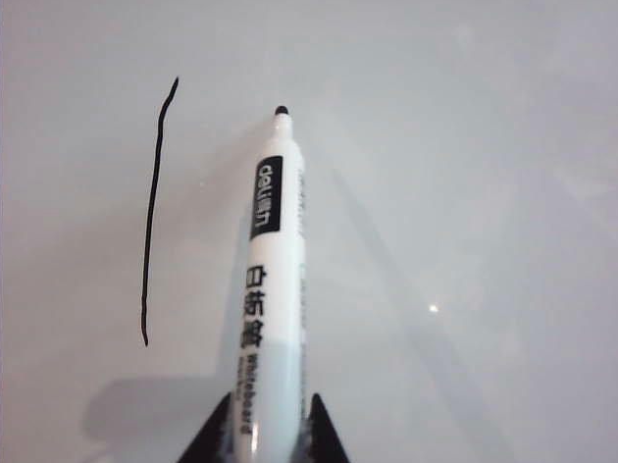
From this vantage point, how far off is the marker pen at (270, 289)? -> 10.5 cm.
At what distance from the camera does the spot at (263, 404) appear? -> 9.0 cm.
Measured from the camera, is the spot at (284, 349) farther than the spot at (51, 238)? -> Nope.
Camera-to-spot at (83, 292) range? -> 23.7 cm.
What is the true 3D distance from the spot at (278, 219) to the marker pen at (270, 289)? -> 2.0 cm.
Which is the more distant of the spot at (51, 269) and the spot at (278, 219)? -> The spot at (51, 269).
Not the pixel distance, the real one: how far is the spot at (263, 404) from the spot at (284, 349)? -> 1.2 cm.
